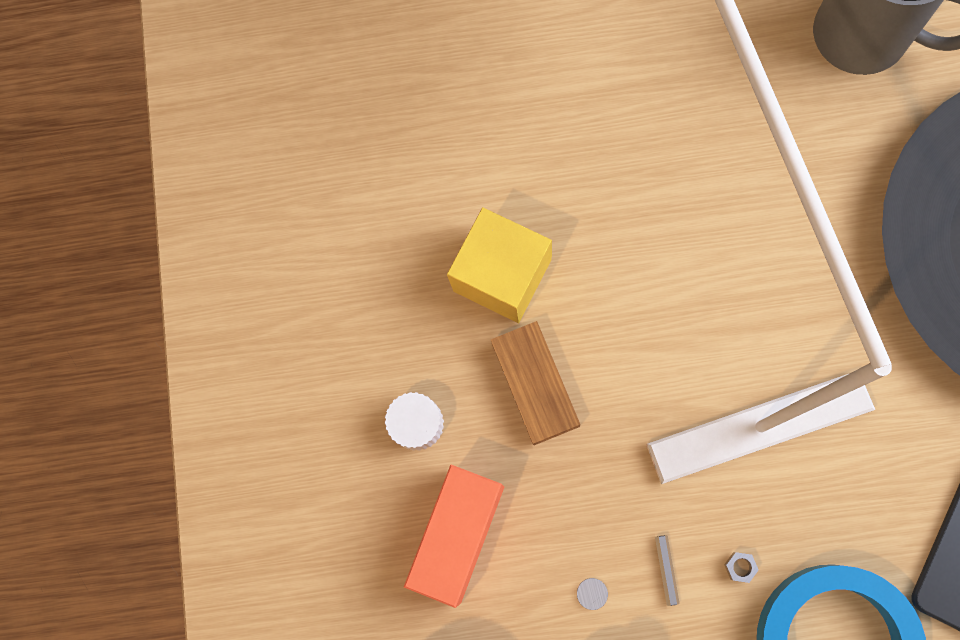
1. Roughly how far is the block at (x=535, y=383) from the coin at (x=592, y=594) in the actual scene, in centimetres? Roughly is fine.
15
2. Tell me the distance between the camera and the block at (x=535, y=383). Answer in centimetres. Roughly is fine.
75
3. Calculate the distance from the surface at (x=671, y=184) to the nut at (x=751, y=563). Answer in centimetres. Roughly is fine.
28
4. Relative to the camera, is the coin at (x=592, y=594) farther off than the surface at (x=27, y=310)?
No
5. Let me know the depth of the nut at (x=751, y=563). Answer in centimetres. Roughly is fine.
72
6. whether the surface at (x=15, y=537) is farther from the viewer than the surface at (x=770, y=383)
Yes
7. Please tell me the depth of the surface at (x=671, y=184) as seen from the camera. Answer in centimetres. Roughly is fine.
79
